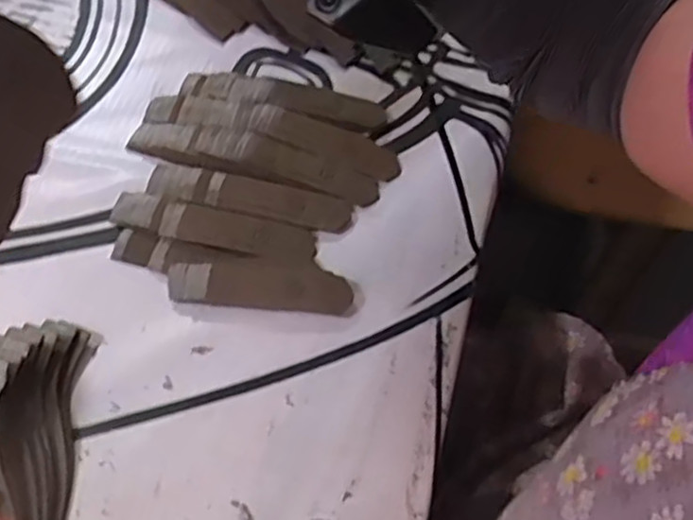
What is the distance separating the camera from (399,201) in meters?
0.554

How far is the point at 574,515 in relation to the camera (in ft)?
1.049

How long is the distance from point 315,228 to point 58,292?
18.8 centimetres

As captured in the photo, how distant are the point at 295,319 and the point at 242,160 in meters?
0.133

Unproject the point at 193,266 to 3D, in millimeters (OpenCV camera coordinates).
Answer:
(-108, 4, 507)

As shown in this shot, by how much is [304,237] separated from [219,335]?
0.094 metres

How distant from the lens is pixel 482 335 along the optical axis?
2.246 ft

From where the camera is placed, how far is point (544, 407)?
2.070ft

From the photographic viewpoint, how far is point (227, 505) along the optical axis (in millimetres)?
436

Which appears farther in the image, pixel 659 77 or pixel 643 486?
pixel 659 77

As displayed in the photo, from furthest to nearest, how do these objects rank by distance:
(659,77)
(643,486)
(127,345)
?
(127,345) > (659,77) > (643,486)

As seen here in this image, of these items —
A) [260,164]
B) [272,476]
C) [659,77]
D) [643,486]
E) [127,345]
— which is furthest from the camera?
[260,164]

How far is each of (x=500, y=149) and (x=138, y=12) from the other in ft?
1.166

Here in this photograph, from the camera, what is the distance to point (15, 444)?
423 millimetres

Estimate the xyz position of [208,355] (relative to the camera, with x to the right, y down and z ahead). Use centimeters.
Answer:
(-9.3, 6.4, 48.7)

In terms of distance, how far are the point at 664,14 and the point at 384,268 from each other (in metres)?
0.259

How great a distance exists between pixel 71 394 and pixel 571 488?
0.315 meters

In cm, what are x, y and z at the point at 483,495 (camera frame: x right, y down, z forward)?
(10.7, 18.4, 56.2)

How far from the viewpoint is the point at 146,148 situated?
1.873ft

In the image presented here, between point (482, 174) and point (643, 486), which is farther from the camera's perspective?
point (482, 174)

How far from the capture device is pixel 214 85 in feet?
1.962

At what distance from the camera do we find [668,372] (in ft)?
1.036

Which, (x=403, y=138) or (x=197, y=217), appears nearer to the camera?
(x=197, y=217)
